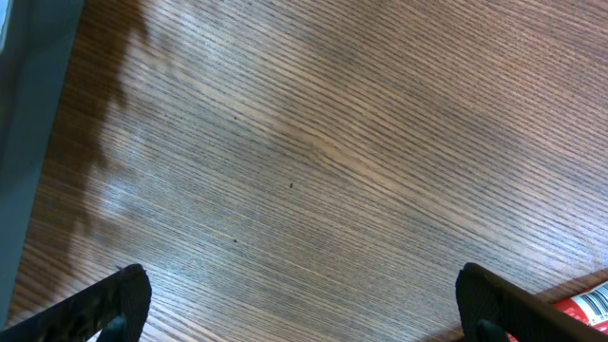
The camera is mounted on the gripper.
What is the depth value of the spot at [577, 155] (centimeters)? 15.0 cm
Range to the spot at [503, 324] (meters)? 0.075 m
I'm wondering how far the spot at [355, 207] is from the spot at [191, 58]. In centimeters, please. 11.4 cm
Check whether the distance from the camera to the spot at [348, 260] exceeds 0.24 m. no
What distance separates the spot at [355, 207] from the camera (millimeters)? 164 mm
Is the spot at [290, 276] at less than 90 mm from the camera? no
